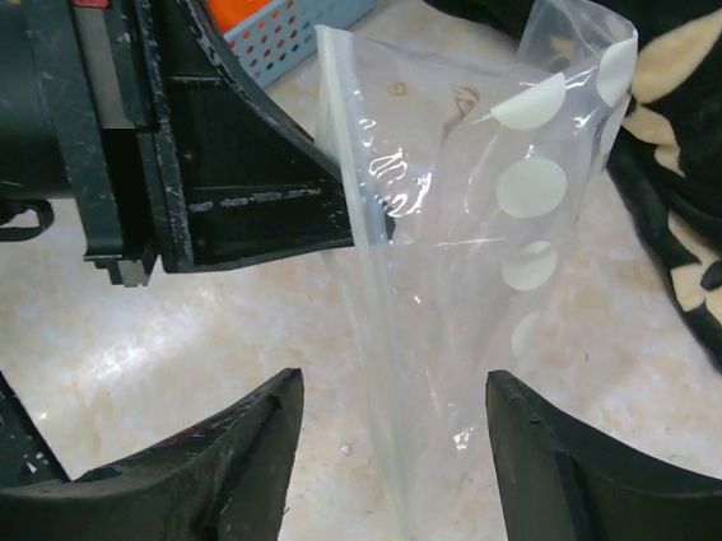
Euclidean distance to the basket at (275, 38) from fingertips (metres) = 0.373
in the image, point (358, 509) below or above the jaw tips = below
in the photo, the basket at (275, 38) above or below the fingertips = above
